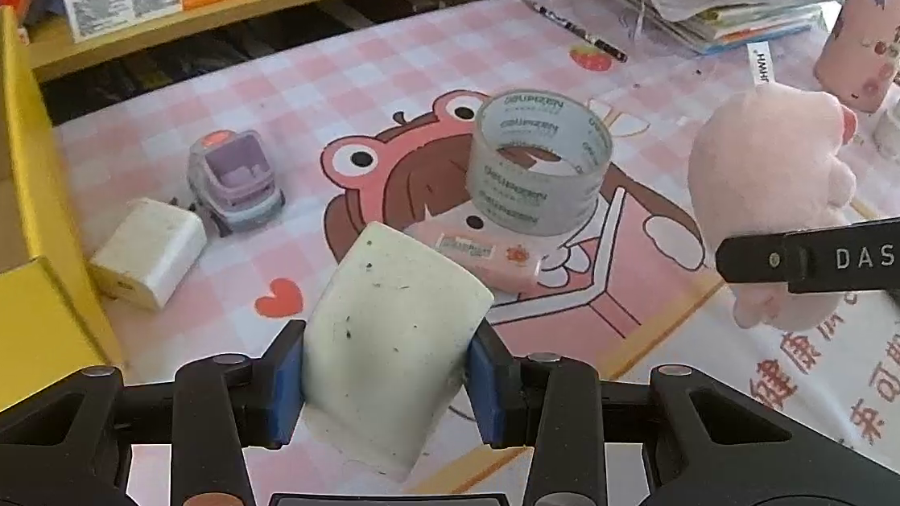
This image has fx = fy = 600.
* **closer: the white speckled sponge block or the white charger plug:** white speckled sponge block
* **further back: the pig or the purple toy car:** purple toy car
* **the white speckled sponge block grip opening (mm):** 39
